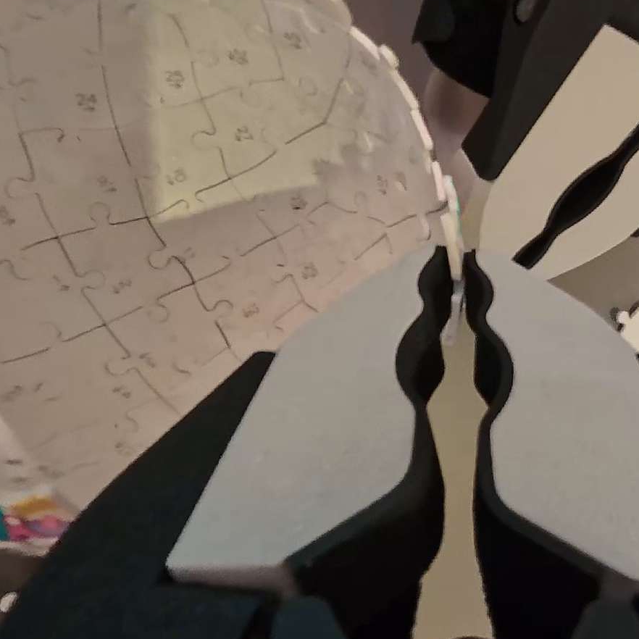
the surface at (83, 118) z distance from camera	17.9 cm.
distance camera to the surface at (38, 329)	18.0 cm.
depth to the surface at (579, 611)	6.3 cm.
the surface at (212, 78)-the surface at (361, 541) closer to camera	The surface at (361, 541).
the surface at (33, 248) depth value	18.4 cm.
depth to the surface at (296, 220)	19.6 cm.
